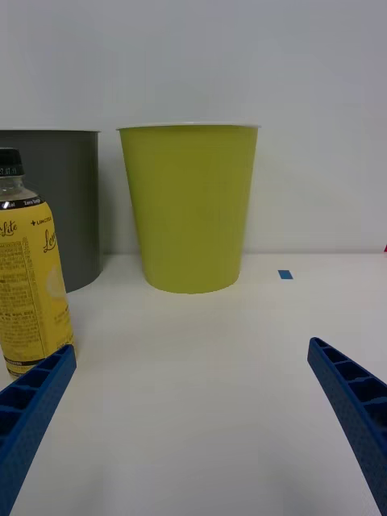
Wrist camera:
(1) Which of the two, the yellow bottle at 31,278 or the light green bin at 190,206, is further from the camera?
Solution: I think the light green bin.
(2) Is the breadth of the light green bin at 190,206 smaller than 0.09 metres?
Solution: No
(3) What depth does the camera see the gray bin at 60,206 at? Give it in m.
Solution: 0.422 metres, roughly.
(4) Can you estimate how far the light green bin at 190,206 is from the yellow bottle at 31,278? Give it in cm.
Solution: Approximately 22.0 centimetres.
